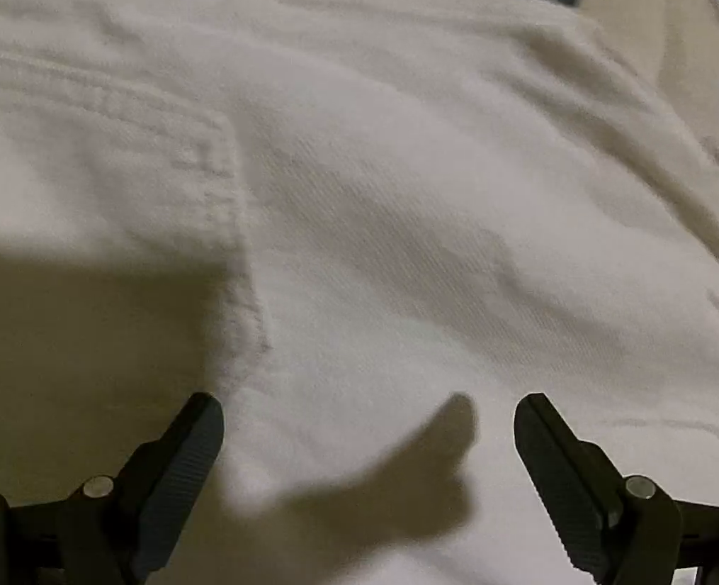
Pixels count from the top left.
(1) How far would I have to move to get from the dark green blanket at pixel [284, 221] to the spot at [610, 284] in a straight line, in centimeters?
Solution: Not found
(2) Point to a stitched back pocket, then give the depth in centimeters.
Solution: [78, 136], 10.1 cm
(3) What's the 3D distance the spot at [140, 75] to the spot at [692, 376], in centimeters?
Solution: 22.6 cm
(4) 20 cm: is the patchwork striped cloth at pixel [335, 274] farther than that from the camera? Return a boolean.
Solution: Can't see any patchwork striped cloth
